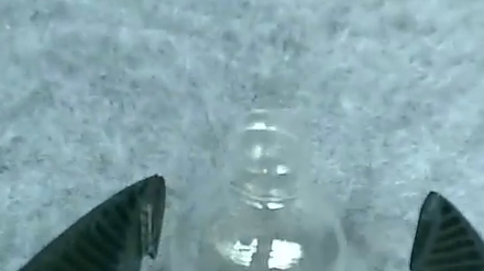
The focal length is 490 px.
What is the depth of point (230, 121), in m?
0.127
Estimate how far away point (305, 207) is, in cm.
13.4
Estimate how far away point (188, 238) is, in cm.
13.6
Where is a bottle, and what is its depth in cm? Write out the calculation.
Position in the image: (257, 249)
Opposite edges: (173, 235), (342, 235)
Apparent size = 342 - 173 = 169 px
Real size ≈ 4.7 cm
Depth = focal length · real size / apparent size = 490 · 4.7 / 169 = 13.6 cm
